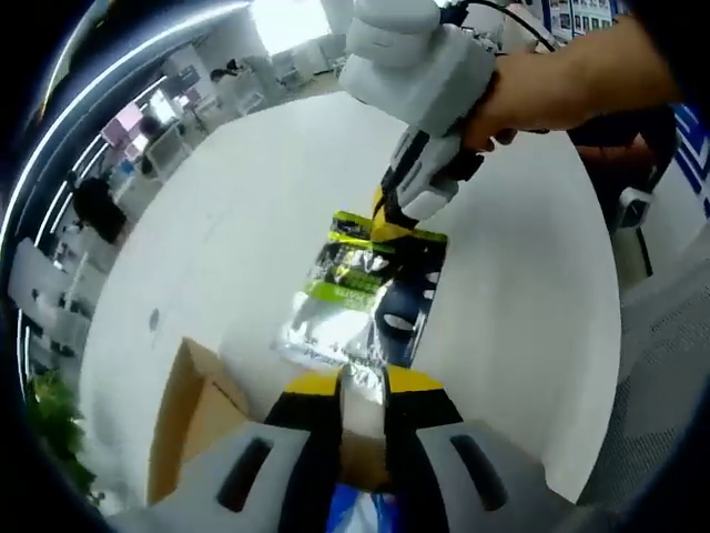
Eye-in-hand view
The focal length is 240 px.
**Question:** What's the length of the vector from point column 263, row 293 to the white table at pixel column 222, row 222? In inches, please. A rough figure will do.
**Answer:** 7

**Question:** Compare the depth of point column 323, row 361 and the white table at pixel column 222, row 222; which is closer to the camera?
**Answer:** point column 323, row 361

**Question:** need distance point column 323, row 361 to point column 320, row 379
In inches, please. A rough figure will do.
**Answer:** 4

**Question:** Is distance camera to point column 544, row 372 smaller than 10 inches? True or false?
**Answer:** True

